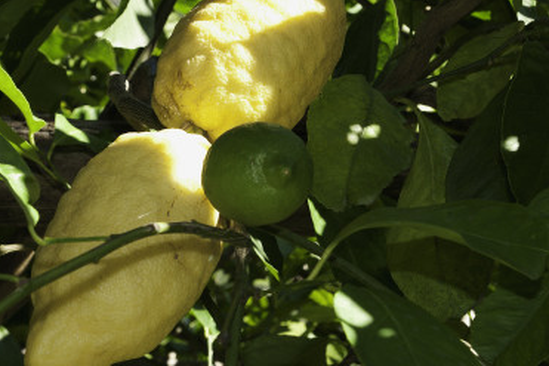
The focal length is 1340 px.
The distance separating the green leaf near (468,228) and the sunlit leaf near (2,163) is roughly twenty-two centimetres.
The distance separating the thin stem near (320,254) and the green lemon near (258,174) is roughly six centimetres.
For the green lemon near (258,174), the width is five centimetres.
